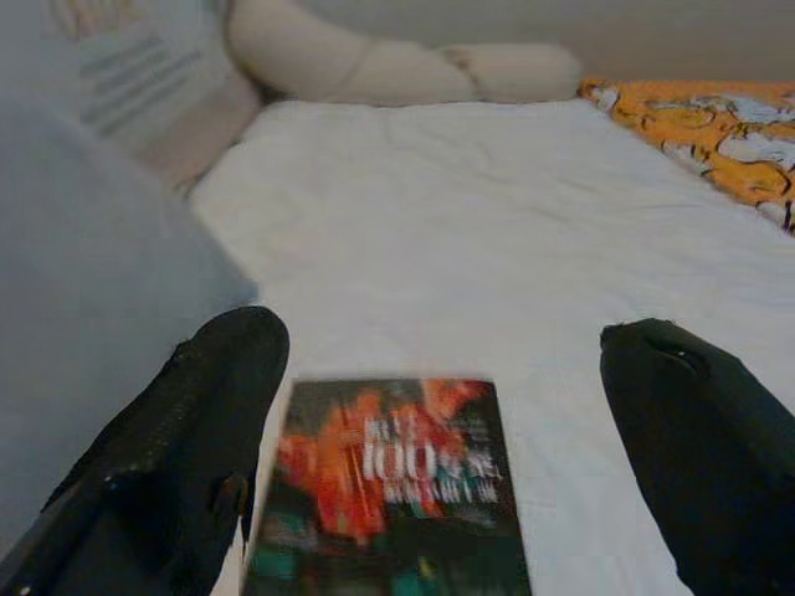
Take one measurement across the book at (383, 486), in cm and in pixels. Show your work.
Real size ~ 14.5 cm
Edges: (268, 486), (513, 486)
Size in the image = 513 - 268 = 245 px
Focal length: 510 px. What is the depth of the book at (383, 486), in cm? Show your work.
Distance from the camera = focal length * real size / size in the image = 510 * 14.5 / 245 = 30.2 cm
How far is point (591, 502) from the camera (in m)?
0.298
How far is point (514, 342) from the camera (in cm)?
42.0
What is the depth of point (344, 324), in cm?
43.2
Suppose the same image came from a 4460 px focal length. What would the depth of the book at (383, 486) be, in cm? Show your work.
Distance from the camera = focal length * real size / size in the image = 4460 * 14.5 / 245 = 264.0 cm
